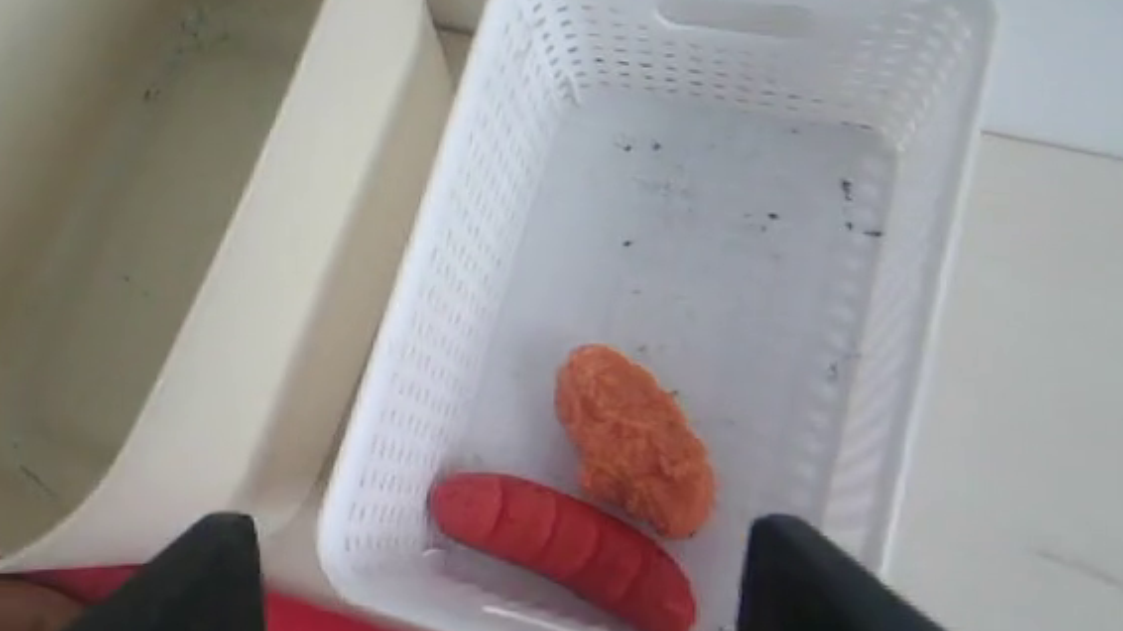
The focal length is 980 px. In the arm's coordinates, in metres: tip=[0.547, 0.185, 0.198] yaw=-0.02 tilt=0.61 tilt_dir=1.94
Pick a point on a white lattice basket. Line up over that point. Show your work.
White lattice basket: pixel (707, 147)
Going straight down, the gripper lands at: (648, 544)
Offset right in the picture: about 0.021 m
Offset up in the picture: about 0.143 m
Picture right, in the arm's axes = (cos(yaw), sin(yaw)) = (cos(-0.02), sin(-0.02)) = (1.000, -0.020)
Picture up, in the arm's axes = (-sin(yaw), cos(yaw)) = (0.020, 1.000)
Move = offset right * picture right + offset up * picture up = 0.021 * (1.000, -0.020) + 0.143 * (0.020, 1.000) = (0.024, 0.143) m
Goal = tip + move = (0.547, 0.185) + (0.024, 0.143) = (0.571, 0.328) m
Length of the move = sqrt(0.024^2 + 0.143^2) = 0.145 m
Already lined up (within 0.02 m)? 0.145 >= 0.02, so no
